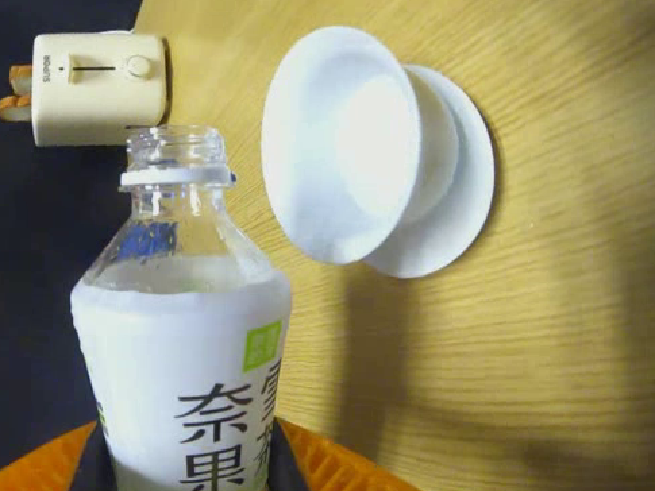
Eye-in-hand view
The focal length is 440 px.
The picture puts the spot at column 366, row 358 at a depth of 21.2cm.
The estimated distance from the spot at column 114, row 325 to the spot at column 366, row 358 is 15.3cm.
Of the spot at column 496, row 282 and the spot at column 57, row 229, the camera is farther from the spot at column 57, row 229.
Judging by eye, the spot at column 114, row 325 is 8.2cm from the camera.
Out of the spot at column 274, row 350 and the spot at column 474, row 74, the one further from the camera is the spot at column 474, row 74.
In the real scene, the spot at column 474, row 74 and the spot at column 462, row 359 are separated by 12.4cm, point to point.
The segment joining the spot at column 57, row 229 and the spot at column 274, row 350 has a length of 56.7cm.
